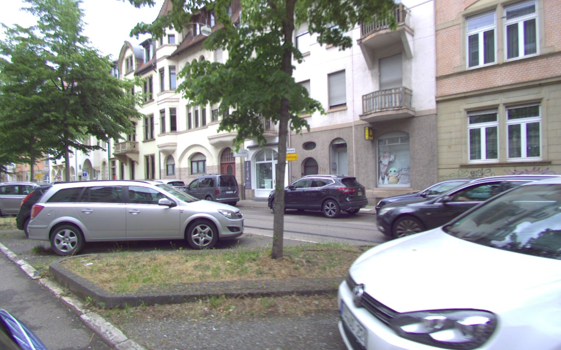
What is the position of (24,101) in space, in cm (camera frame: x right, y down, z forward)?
(-828, -230, 995)

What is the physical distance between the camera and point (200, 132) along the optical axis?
24214 millimetres

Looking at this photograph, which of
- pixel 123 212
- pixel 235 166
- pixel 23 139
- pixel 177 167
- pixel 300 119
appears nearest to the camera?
pixel 300 119

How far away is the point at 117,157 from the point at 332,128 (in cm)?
2587

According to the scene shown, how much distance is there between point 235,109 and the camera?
4.80 meters

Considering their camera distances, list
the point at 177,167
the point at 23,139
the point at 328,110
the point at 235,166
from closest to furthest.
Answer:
the point at 328,110 → the point at 23,139 → the point at 235,166 → the point at 177,167

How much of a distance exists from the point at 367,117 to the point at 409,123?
183 cm

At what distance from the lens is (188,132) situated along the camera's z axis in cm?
2523

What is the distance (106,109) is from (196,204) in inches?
352

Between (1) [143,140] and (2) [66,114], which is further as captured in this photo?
(1) [143,140]

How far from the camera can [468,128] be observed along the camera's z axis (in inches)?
505

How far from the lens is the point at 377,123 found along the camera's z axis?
48.8 feet

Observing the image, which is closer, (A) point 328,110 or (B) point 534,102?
(A) point 328,110

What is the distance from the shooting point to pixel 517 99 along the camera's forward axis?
1164 centimetres

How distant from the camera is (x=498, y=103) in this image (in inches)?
476

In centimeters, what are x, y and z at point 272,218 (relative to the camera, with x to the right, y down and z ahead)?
(-30, 161, 1198)

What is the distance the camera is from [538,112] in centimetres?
1166

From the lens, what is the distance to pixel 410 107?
13.4 metres

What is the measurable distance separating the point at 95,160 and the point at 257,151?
28.0m

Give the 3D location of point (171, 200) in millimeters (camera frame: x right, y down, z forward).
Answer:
(-2237, 510, 6357)

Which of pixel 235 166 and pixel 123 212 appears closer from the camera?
pixel 123 212

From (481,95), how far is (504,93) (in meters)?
0.74

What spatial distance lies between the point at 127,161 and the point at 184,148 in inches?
450
